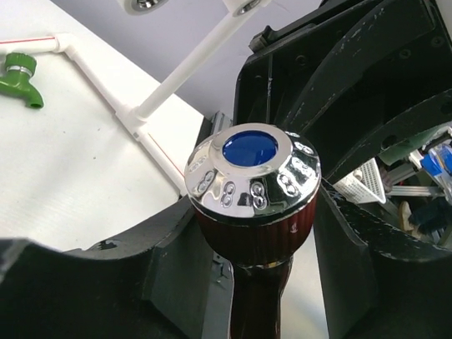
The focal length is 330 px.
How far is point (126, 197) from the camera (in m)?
0.544
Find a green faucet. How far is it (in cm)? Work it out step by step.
Position in the image: (19, 66)
Endpoints: (22, 53), (22, 97)
Apparent span = 97 - 53 = 44 px
Actual span ~ 6.9 cm
Distance from the camera = focal length * actual span / apparent span = 330 * 6.9 / 44 = 51.8 cm
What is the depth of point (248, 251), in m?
0.094
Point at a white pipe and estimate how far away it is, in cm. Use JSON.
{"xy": [230, 24], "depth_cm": 45.3}
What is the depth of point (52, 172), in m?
0.476
